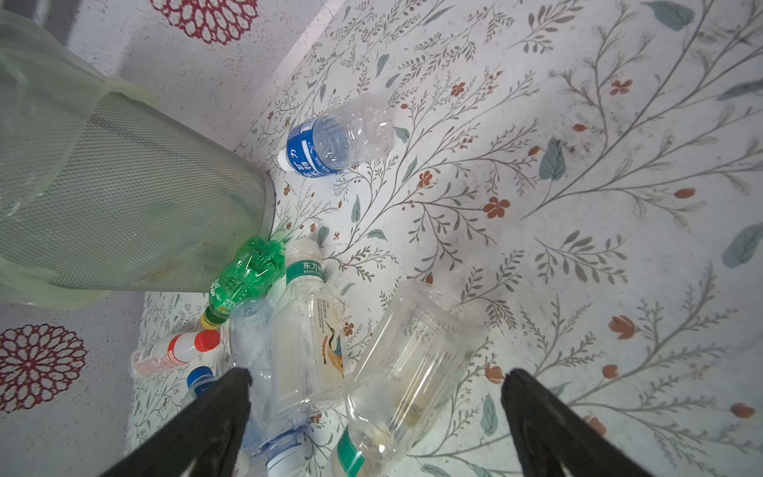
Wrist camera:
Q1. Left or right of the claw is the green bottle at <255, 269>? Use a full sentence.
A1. The lateral correction needed for the green bottle at <255, 269> is to the left.

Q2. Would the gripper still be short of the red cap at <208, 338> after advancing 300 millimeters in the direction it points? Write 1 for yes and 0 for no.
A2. 0

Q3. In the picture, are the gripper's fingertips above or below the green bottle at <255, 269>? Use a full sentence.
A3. The gripper's fingertips appear below the green bottle at <255, 269> in the picture.

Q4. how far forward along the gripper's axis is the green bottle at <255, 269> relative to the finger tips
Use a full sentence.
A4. Counting only the direction the gripper points, the green bottle at <255, 269> is ahead of the jaw tips by 22.5 centimeters.

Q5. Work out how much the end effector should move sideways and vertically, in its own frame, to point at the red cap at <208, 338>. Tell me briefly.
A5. Go 27.2 centimeters left and 23.8 centimeters down.

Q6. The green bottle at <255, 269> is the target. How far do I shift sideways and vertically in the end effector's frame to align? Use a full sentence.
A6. It's 16.1 centimeters left and 10.4 centimeters down in the gripper's frame.

